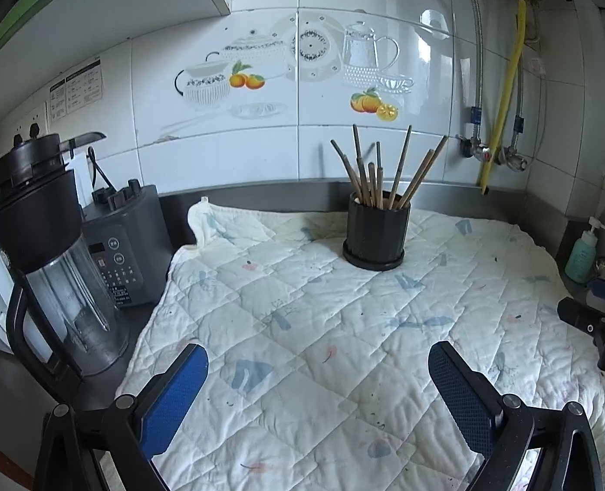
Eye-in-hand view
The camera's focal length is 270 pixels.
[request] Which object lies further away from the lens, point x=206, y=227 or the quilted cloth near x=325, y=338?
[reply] Point x=206, y=227.
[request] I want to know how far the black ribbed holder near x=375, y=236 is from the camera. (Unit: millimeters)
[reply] Approximately 420 mm.
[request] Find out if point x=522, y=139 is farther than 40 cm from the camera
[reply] Yes.
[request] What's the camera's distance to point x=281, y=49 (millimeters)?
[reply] Approximately 397 mm.
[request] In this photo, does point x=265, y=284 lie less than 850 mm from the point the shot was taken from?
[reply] Yes.
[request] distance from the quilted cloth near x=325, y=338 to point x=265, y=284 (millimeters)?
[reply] Approximately 141 mm.
